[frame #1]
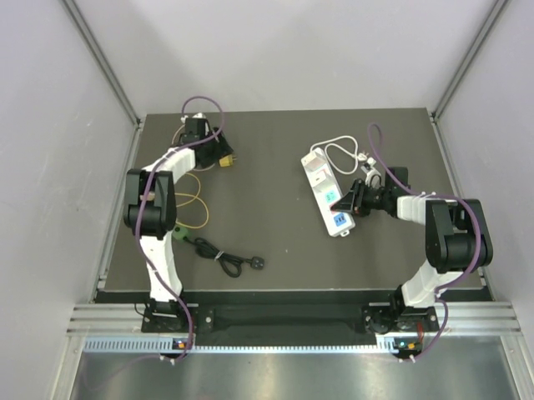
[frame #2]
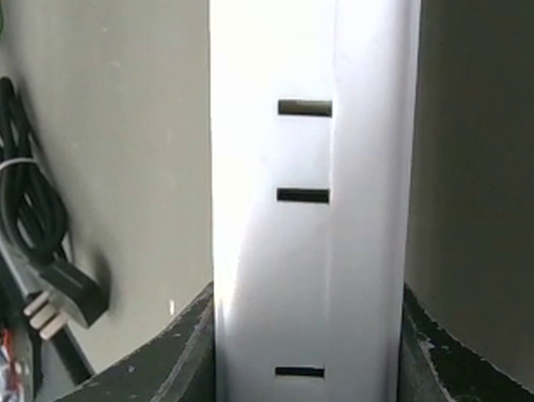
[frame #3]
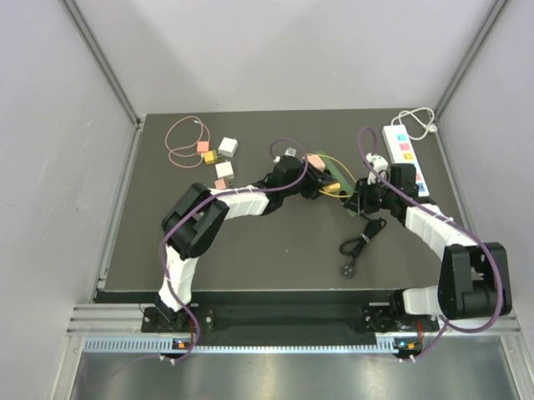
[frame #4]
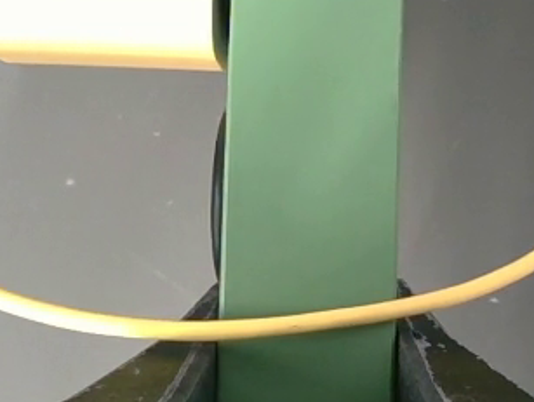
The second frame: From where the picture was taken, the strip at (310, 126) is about 4 inches away.
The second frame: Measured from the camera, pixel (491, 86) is 6 inches away.
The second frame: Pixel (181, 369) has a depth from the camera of 4 inches.
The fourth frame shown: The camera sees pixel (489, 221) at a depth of 8 inches.
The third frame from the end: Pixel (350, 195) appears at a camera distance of 4 inches.
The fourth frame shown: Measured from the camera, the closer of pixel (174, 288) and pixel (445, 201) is pixel (445, 201).
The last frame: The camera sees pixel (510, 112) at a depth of 8 inches.
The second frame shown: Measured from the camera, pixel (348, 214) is 4 inches away.
